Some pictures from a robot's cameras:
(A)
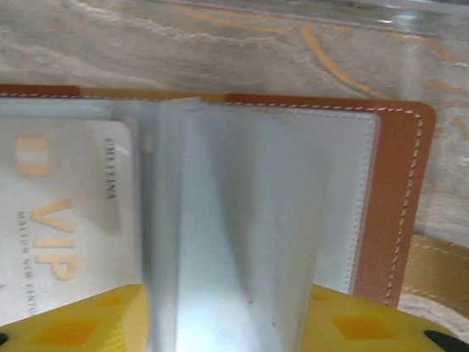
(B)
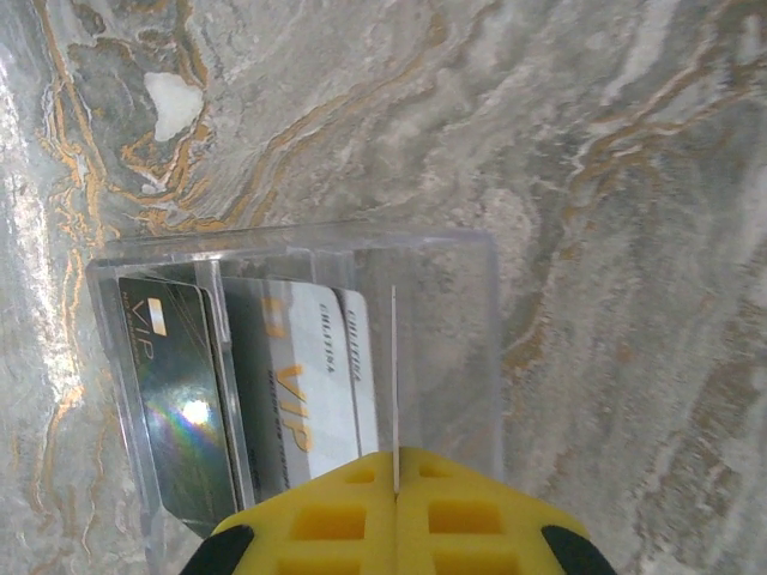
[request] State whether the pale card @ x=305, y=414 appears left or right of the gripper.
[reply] left
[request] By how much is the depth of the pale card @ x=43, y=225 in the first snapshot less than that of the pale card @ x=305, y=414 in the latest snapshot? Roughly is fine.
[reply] 32 millimetres
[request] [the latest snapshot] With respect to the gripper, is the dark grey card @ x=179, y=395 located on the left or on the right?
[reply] left
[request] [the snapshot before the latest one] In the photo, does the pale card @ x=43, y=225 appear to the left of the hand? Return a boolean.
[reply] true
